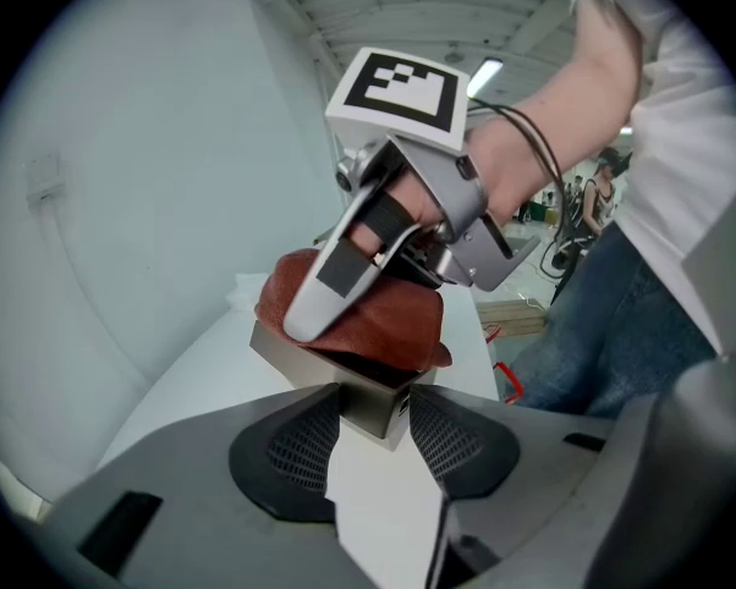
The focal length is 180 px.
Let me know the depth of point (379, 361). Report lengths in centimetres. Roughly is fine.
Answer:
13 centimetres
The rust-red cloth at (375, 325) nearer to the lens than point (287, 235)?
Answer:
yep
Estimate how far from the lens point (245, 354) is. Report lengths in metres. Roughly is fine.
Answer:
0.29 metres
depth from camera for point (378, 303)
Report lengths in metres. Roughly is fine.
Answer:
0.13 metres
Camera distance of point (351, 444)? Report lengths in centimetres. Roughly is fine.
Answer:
15 centimetres
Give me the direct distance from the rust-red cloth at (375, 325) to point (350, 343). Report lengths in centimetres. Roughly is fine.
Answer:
2 centimetres
